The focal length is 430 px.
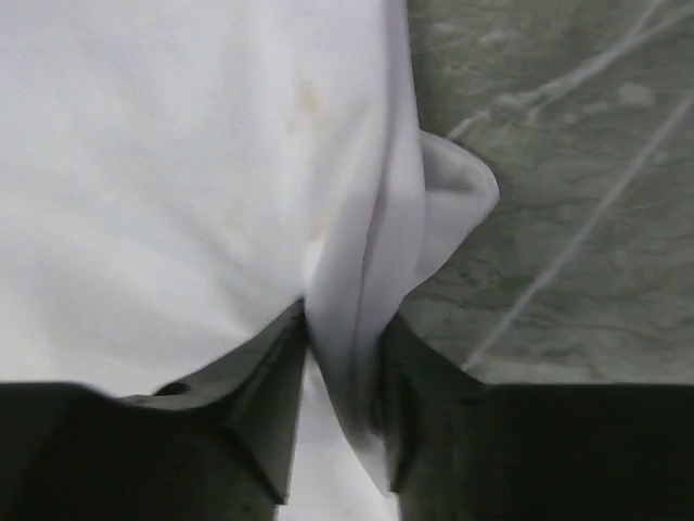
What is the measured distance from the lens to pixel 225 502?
0.214ft

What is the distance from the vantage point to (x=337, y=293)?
12.9 cm

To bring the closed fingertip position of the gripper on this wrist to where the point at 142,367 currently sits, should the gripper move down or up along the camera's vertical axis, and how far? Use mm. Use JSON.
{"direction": "down", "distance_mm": 26}

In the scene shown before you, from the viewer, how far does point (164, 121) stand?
12.8 centimetres

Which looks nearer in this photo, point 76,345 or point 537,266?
point 537,266

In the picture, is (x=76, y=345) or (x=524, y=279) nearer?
(x=524, y=279)

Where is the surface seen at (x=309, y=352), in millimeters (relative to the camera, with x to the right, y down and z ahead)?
(-15, 31, 143)

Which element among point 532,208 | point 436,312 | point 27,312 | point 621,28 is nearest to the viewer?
point 621,28

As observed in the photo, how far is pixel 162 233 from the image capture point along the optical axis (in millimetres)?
146

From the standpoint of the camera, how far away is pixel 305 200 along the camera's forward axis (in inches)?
5.09

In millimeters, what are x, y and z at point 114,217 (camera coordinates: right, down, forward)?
(-83, -14, 146)

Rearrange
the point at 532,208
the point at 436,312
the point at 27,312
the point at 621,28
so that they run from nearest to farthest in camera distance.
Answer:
the point at 621,28 → the point at 532,208 → the point at 436,312 → the point at 27,312

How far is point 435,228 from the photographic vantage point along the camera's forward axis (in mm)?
126

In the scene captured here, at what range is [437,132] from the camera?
12.0cm

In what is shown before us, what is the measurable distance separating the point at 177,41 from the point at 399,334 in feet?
0.33

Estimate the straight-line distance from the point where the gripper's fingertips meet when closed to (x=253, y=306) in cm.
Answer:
3.1

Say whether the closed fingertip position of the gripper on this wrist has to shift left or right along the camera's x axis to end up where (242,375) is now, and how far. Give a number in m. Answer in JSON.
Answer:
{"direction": "left", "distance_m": 0.017}

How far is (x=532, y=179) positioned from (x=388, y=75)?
5.1cm

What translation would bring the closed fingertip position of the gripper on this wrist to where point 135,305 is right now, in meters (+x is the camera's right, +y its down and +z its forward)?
(-0.078, -0.001, 0.011)

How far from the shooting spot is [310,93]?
0.379 feet

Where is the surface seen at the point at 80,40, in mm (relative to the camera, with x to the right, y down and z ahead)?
(-80, -63, 122)

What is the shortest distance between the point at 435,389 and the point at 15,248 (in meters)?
0.17

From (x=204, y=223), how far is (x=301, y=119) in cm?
4.9

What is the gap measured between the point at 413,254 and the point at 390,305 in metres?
0.02

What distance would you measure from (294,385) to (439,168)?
0.07 m

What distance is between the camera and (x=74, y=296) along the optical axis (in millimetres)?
164

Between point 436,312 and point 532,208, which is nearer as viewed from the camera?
point 532,208
